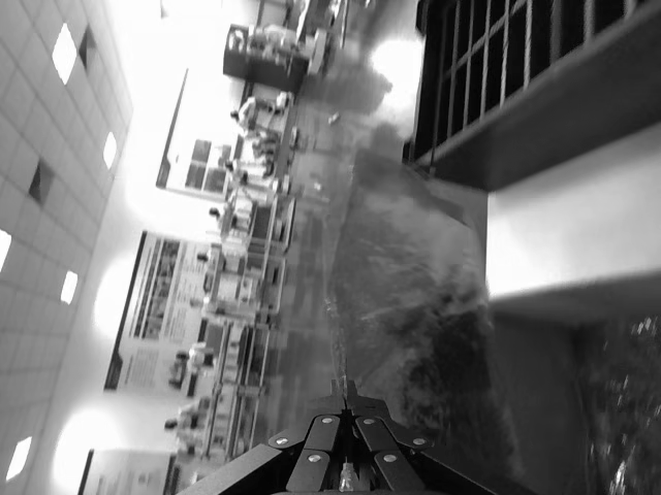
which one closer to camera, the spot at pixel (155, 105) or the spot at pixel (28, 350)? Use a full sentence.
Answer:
From the camera's viewpoint, the closer of the spot at pixel (155, 105) and the spot at pixel (28, 350) is the spot at pixel (28, 350).
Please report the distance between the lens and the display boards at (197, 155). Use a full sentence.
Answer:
Seen from the camera, the display boards at (197, 155) lie at a depth of 788 cm.
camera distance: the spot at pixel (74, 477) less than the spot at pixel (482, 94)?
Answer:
No
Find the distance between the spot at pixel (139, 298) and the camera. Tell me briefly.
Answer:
The depth of the spot at pixel (139, 298) is 722 cm.
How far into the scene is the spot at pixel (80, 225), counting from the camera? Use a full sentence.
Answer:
From the look of it, the spot at pixel (80, 225) is 641 cm from the camera.
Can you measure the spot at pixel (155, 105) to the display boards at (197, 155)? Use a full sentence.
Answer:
Between the spot at pixel (155, 105) and the display boards at (197, 155), the distance is 126 cm.
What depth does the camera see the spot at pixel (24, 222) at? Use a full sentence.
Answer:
In this image, the depth of the spot at pixel (24, 222) is roughly 485 cm.
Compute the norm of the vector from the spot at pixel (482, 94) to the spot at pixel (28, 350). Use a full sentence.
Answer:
The estimated distance from the spot at pixel (28, 350) to the spot at pixel (482, 94) is 684 cm.
